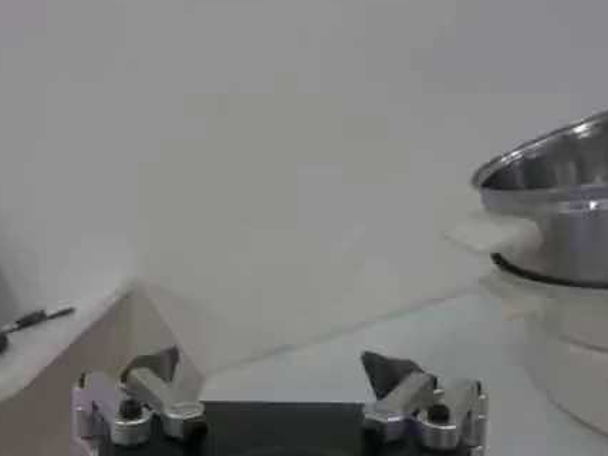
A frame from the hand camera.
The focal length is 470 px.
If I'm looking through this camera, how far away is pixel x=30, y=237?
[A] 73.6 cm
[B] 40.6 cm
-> [A]
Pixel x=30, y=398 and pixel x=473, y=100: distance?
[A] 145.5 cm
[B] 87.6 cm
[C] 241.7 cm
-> [B]
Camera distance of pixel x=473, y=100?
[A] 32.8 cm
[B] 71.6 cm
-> [B]
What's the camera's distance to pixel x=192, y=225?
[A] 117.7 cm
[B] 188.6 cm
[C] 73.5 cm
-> [C]
